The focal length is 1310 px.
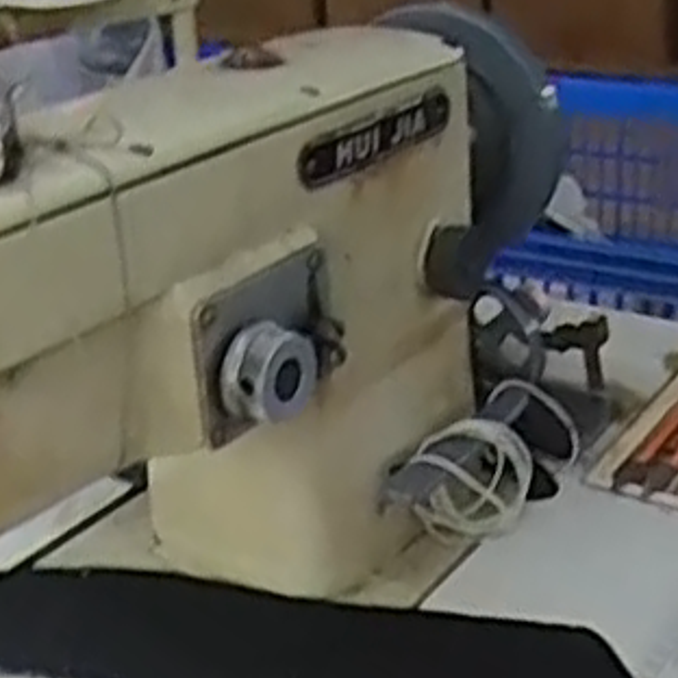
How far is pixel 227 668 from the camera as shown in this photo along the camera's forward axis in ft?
1.774

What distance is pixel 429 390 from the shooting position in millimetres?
638

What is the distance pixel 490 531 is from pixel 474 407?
0.071 meters

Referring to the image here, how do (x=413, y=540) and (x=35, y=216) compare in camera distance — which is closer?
(x=35, y=216)

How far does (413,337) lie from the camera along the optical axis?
1.969 feet

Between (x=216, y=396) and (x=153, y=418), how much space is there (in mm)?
24

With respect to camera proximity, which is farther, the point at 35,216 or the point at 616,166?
the point at 616,166

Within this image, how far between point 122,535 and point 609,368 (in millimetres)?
294

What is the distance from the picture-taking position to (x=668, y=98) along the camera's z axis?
2278 mm

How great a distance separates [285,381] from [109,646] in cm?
15.7

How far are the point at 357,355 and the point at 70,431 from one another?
16.1 centimetres

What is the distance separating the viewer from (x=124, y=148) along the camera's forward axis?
44.3cm

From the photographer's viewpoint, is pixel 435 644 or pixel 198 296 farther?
pixel 435 644

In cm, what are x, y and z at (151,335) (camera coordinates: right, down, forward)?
(-6.7, -0.1, 46.4)

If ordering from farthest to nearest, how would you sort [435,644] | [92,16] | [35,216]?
[92,16], [435,644], [35,216]

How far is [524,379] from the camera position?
666mm

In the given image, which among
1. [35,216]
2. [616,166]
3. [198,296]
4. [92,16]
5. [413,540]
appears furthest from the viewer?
[616,166]

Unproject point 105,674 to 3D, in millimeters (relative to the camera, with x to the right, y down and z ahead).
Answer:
(-96, 138, 548)

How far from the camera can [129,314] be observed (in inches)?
18.01

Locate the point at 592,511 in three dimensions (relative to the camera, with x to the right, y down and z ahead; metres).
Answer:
(0.125, 0.085, 0.651)

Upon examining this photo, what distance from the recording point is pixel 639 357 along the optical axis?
760 millimetres

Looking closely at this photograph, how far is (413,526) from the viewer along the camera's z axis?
62.0 cm

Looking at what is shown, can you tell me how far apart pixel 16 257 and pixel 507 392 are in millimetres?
316
